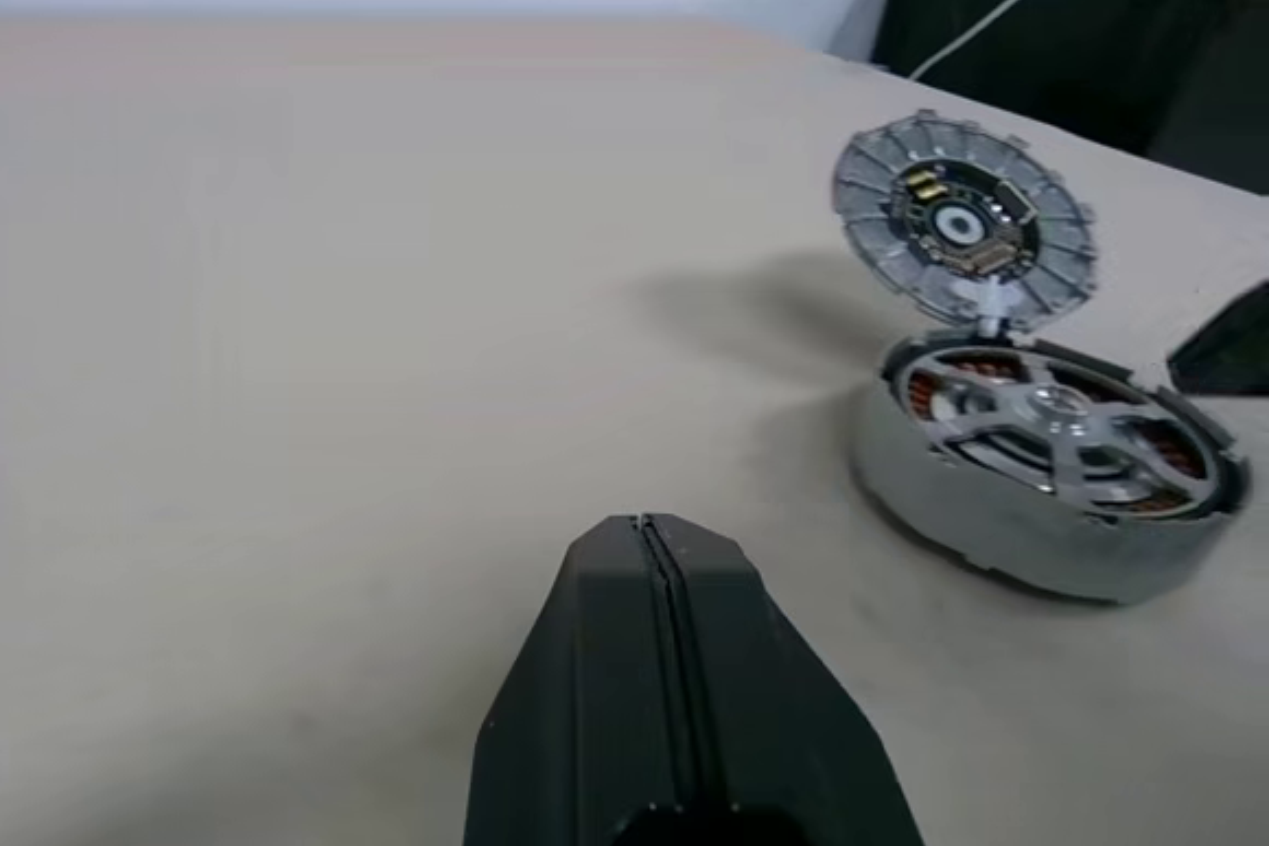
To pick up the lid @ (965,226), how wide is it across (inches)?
3.3
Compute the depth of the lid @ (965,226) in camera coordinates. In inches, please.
10.5
